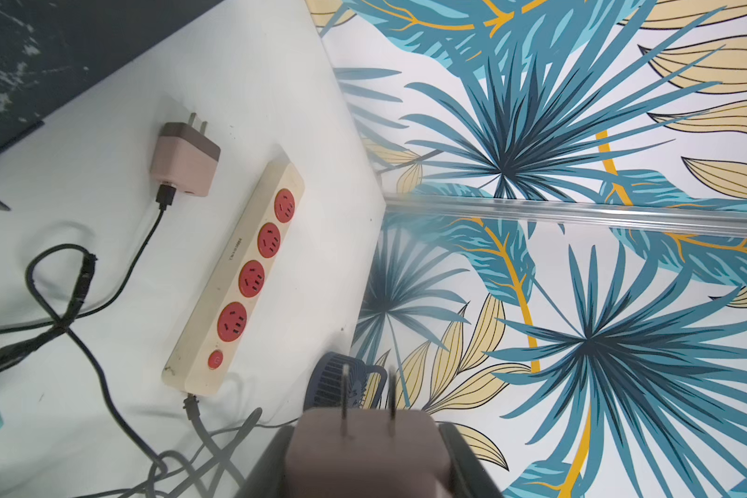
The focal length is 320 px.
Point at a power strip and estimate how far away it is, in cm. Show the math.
Position in the image: (233, 279)
Edge pixels: (185, 392), (294, 166)
Size in pixels = √((294 - 185)² + (392 - 166)²) = 251 px
Physical size ≈ 24.7 cm
Depth = focal length × physical size / size in pixels = 320 × 24.7 / 251 = 31.5 cm
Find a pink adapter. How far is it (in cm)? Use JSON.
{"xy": [366, 459], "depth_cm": 7.3}
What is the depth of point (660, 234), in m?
0.64
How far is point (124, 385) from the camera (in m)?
0.25
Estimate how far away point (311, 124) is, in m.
0.46
